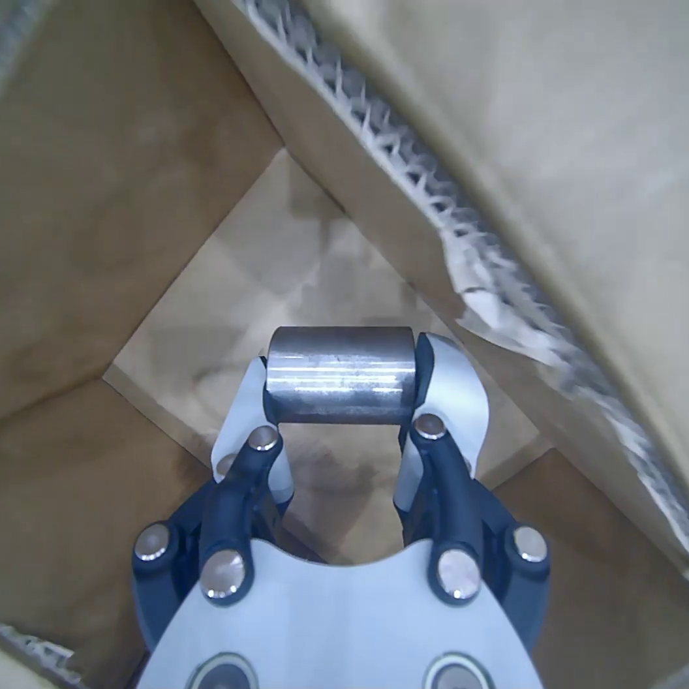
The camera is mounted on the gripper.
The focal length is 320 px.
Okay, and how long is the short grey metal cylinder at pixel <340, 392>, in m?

Approximately 0.051 meters.

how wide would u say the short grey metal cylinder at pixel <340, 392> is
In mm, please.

Approximately 35 millimeters.

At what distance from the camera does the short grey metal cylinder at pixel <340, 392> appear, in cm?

Approximately 10.9 centimeters.

